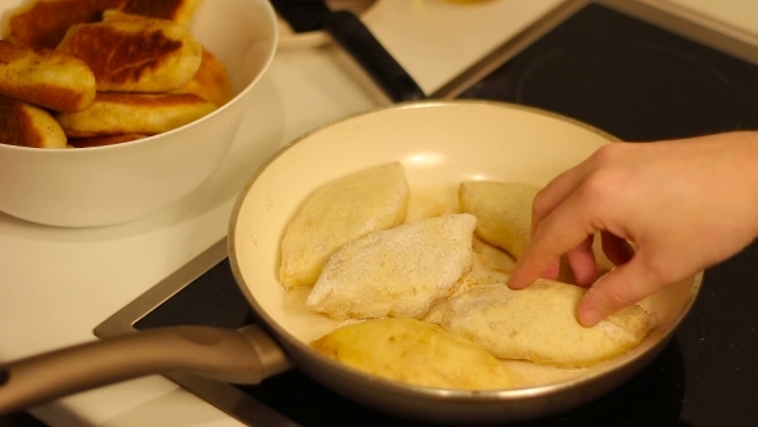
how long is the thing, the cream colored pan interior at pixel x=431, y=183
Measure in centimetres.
~30.4 cm
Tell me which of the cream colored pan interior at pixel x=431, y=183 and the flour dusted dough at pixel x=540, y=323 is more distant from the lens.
the cream colored pan interior
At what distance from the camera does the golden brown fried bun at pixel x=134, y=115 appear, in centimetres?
~66.4 cm
